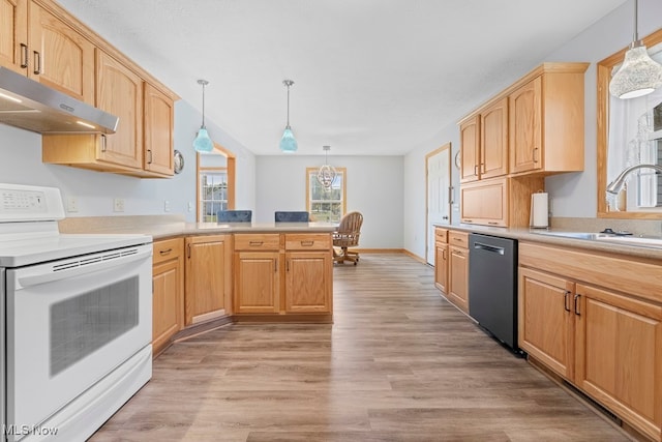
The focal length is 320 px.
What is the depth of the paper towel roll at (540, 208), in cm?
268.4
